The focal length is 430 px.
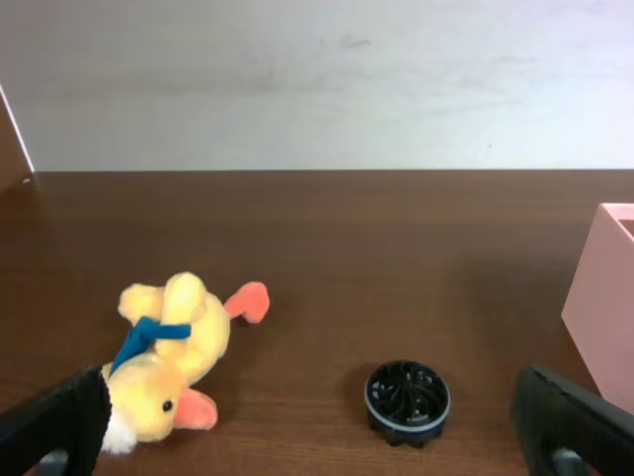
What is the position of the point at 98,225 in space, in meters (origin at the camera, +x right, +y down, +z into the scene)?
(-0.270, -0.015, 0.525)

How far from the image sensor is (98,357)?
33.7cm

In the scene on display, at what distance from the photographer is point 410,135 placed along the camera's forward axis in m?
0.593

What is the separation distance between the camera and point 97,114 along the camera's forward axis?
0.629 meters

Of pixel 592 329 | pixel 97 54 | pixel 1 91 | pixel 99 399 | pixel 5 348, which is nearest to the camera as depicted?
pixel 99 399

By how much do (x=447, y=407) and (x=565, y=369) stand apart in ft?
0.359

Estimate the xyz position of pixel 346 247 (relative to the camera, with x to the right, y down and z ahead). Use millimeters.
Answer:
(31, 10, 452)

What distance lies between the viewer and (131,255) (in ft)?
1.515

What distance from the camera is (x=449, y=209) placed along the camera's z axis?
1.676 ft

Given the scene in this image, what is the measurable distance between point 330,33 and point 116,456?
1.637 ft

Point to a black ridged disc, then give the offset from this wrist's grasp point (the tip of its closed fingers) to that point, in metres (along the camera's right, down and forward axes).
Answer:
[408, 399], offset (0.058, 0.065, 0.167)

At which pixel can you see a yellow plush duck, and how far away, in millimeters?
(165, 357), 267 millimeters

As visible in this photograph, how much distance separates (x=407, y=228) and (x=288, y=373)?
23.4 cm

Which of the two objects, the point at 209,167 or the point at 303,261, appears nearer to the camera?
the point at 303,261

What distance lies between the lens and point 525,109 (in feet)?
1.826

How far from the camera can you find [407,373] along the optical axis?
0.915ft

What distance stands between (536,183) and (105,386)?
0.578 metres

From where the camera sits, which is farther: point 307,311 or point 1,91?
point 1,91

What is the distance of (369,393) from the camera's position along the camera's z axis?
270 mm
